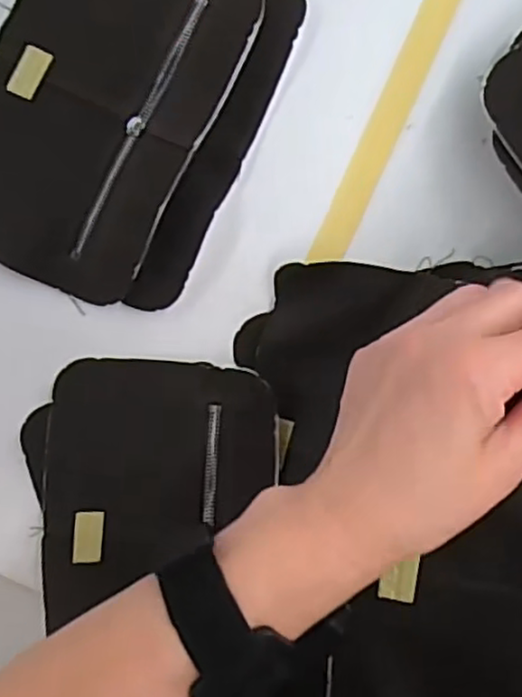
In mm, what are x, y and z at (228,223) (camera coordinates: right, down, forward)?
(-18, -68, 372)

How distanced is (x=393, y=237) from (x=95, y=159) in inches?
6.49

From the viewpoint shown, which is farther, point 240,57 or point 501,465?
point 240,57

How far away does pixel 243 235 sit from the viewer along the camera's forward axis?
37.4cm

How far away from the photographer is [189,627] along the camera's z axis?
0.744ft

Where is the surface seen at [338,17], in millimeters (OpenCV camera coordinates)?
(41, -175, 365)

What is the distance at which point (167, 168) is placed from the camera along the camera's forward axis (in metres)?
0.365

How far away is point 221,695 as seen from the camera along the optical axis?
229 millimetres

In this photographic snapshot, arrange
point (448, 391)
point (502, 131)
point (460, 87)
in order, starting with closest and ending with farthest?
point (448, 391) → point (502, 131) → point (460, 87)

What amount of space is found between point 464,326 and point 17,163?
0.262 metres

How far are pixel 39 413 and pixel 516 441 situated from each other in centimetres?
25.7

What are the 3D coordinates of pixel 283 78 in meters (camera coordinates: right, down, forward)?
(0.012, -0.145, 0.369)

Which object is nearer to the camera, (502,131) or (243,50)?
(502,131)

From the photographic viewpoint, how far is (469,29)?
35.8 cm

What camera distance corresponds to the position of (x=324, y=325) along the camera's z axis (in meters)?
0.340

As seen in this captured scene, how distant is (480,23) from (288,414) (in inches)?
8.95

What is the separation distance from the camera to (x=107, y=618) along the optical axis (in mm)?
243

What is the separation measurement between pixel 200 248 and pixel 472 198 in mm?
147

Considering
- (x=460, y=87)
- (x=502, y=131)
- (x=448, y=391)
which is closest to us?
(x=448, y=391)

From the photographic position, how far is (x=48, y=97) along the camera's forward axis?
0.378 m

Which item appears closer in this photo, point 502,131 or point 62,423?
point 502,131

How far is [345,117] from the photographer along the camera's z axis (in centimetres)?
36.9

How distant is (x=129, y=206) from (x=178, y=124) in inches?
1.99
